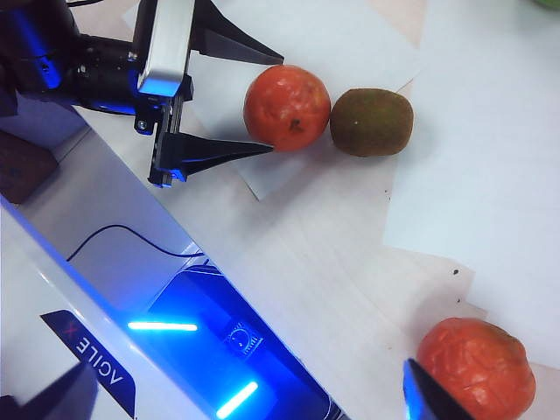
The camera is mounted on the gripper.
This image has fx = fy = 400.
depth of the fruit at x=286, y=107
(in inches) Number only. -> 12.9
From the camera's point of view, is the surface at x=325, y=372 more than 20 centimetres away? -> yes
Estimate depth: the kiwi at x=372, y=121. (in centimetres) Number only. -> 33.4
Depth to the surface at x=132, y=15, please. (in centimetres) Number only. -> 47.9
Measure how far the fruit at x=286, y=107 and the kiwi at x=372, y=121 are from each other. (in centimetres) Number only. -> 7.3
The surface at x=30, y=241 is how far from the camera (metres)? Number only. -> 0.443
